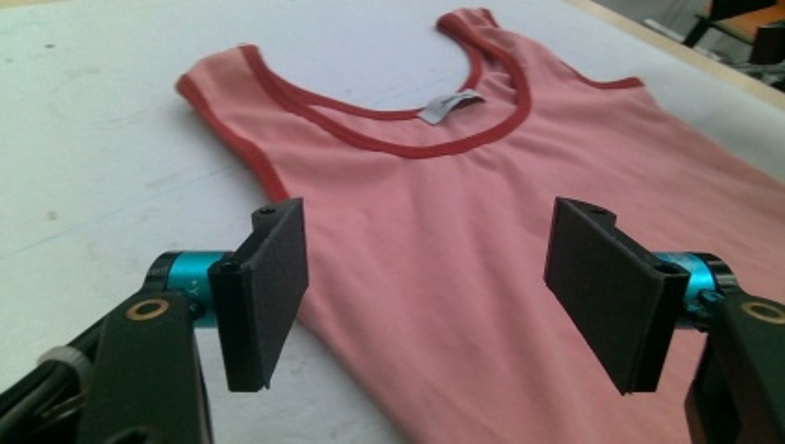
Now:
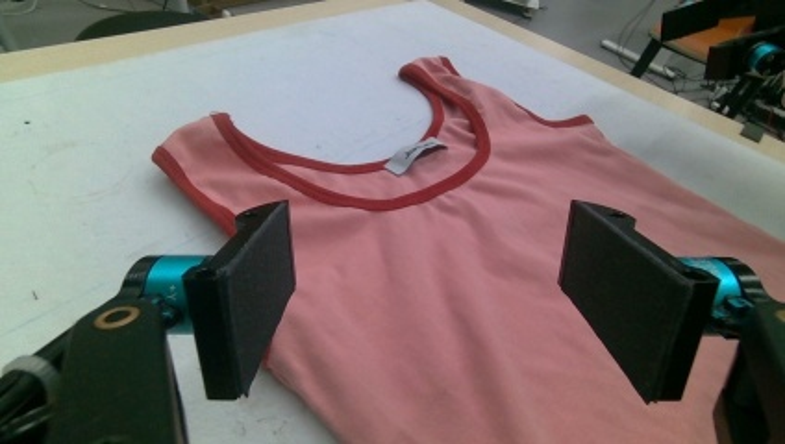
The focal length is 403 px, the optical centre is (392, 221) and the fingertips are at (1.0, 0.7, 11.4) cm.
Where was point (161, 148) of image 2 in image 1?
[186, 77]
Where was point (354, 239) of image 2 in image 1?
[384, 184]
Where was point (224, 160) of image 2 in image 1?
[251, 94]
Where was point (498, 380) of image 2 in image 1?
[533, 339]
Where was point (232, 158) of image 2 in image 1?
[259, 92]
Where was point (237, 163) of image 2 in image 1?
[264, 98]
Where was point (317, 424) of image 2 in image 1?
[338, 367]
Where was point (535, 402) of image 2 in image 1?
[572, 364]
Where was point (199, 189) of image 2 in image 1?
[223, 123]
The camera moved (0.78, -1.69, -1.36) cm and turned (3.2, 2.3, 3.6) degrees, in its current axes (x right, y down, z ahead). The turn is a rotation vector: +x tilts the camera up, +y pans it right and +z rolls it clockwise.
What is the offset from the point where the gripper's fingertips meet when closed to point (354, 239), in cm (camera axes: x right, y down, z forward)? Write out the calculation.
In image 1: (384, 184)
Lens distortion: small
Corrected for the turn = (384, 184) rotated by (-3.2, -2.3, -3.6) degrees = (366, 208)
Shift in y = 208 - 239 = -31 px
Pixels from centre = 208 - 221 = -13 px
Depth = (focal length * move down - pixels from centre * move ahead) / shift = (403 * (-1.69) - (-13) * (-1.36)) / (-31) = (-681.07 - 17.68) / (-31) = -698.75 / (-31) = 22.5 cm
Right of the camera = (x - centre x) * depth / focal length = (354 - 392) * 22.5 / 403 = -2.1 cm
Down from the camera = (y - centre y) * depth / focal length = (239 - 221) * 22.5 / 403 = 1.0 cm
From the fingertips = (right, down, depth) - fingertips = (-2.1, 1.0, 22.5) - (1.0, 0.7, 11.4) = (-3.1, 0.3, 11.1) cm
Between the fingers? no
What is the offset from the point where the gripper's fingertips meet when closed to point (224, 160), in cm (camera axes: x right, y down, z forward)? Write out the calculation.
In image 1: (251, 94)
Lens distortion: small
Corrected for the turn = (251, 94) rotated by (-3.2, -2.3, -3.6) degrees = (228, 126)
Shift in y = 126 - 160 = -34 px
Pixels from centre = 126 - 221 = -95 px
Depth = (focal length * move down - pixels from centre * move ahead) / shift = (403 * (-1.69) - (-95) * (-1.36)) / (-34) = (-681.07 - 129.2) / (-34) = -810.27 / (-34) = 23.8 cm
Right of the camera = (x - centre x) * depth / focal length = (224 - 392) * 23.8 / 403 = -9.9 cm
Down from the camera = (y - centre y) * depth / focal length = (160 - 221) * 23.8 / 403 = -3.6 cm
From the fingertips = (right, down, depth) - fingertips = (-9.9, -3.6, 23.8) - (1.0, 0.7, 11.4) = (-10.9, -4.3, 12.4) cm
Between the fingers? no
